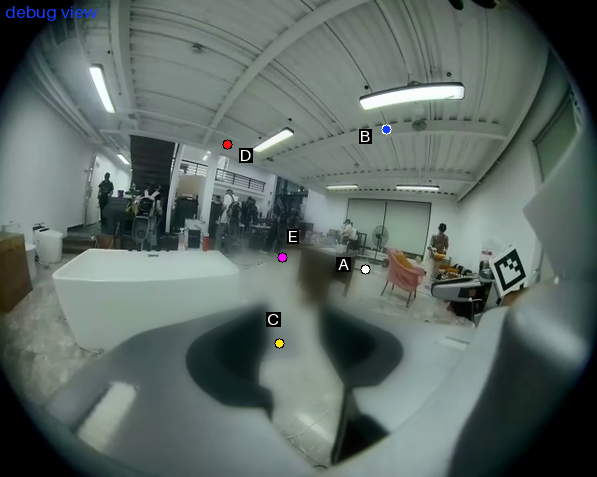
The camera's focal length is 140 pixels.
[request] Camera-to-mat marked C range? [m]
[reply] 1.03
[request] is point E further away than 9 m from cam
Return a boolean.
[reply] false
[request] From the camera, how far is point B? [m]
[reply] 1.72
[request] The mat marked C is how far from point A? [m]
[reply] 3.61
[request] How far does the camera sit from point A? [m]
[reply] 3.87
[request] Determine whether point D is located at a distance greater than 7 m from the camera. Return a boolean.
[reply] false
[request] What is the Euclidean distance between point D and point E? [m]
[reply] 3.51
